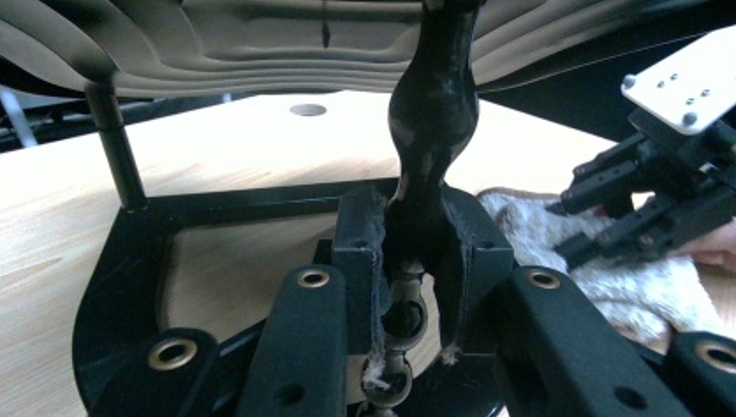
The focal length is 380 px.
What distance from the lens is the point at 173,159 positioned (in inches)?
14.89

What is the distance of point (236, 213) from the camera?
303 mm

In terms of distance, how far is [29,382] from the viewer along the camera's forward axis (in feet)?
0.615

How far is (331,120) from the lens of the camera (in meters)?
0.492

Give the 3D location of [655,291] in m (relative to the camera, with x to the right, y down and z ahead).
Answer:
(0.173, 0.050, 0.227)

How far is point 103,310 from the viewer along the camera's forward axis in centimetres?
21.2

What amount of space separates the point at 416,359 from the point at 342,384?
0.174 metres

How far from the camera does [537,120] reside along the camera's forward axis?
55.2 cm

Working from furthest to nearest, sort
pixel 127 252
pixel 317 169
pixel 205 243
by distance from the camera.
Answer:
1. pixel 317 169
2. pixel 205 243
3. pixel 127 252

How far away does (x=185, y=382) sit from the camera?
0.052 m

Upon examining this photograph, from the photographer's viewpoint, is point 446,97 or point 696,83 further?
point 696,83

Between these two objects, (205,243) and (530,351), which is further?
(205,243)

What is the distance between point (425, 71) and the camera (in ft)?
0.231

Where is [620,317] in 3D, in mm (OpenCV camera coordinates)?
(153, 66, 229)

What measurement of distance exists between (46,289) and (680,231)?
1.245 feet

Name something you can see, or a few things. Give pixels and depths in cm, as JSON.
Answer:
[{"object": "thin black rod", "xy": [115, 155], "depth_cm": 25.7}]

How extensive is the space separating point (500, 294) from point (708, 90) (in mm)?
204

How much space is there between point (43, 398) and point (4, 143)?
70.26 inches
